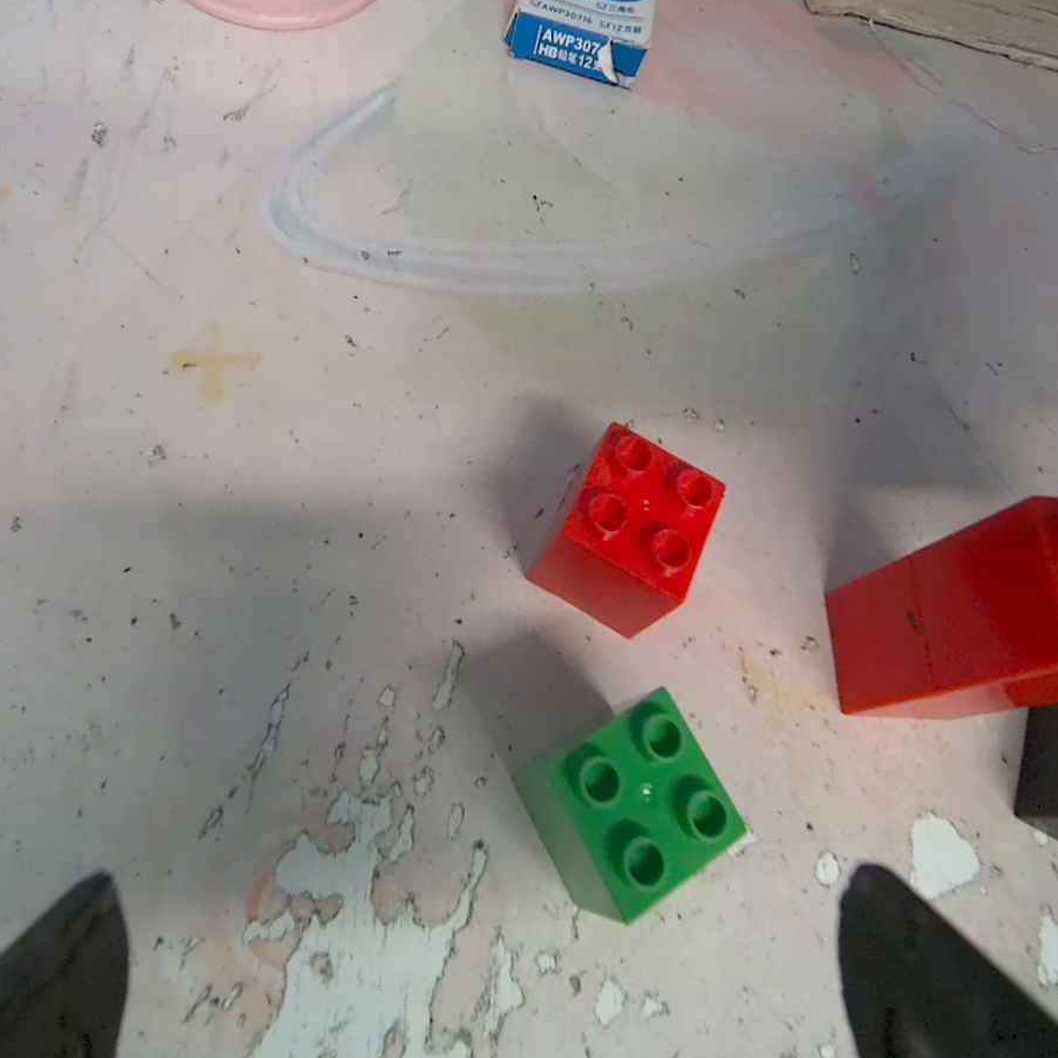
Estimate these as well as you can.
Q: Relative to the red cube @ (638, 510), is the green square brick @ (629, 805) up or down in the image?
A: down
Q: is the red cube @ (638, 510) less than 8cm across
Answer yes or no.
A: Yes.
